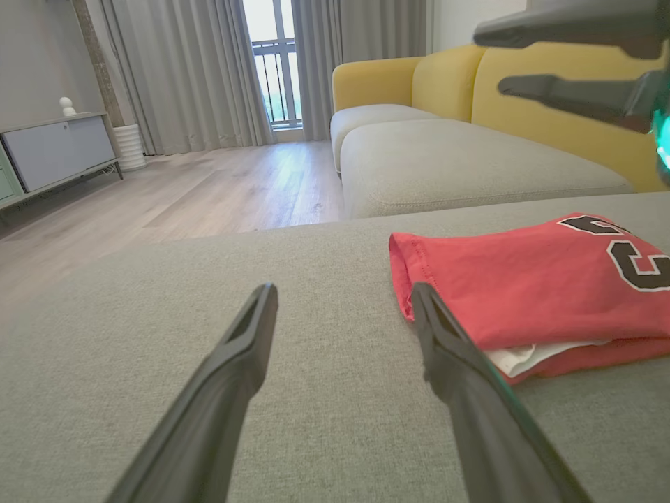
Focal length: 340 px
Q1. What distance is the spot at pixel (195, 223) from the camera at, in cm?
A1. It's about 161.0 centimeters away.

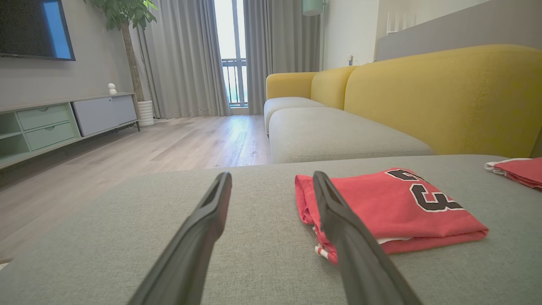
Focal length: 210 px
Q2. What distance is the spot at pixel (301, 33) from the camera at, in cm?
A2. It's about 329.9 centimeters away.

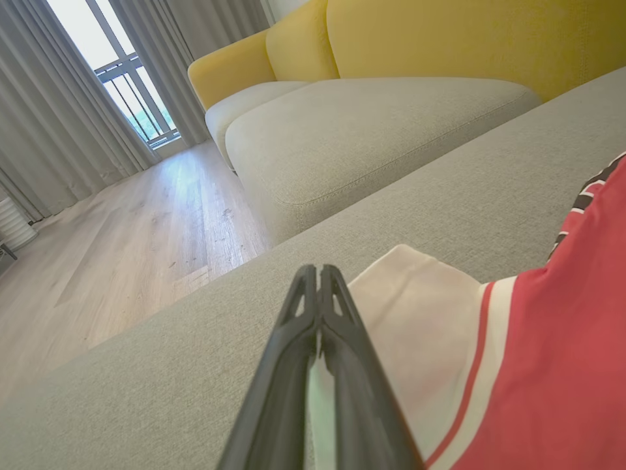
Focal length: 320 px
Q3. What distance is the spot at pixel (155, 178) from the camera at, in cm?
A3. It's about 269.7 centimeters away.

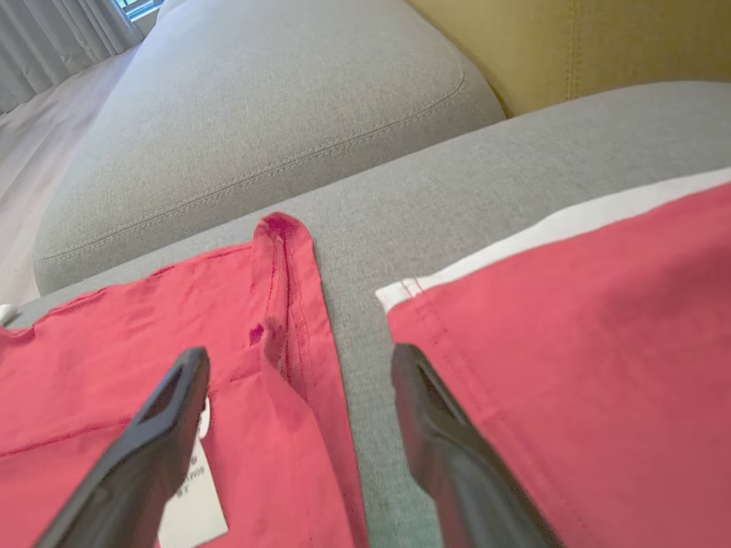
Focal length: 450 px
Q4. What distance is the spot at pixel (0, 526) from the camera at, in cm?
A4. It's about 16.1 centimeters away.

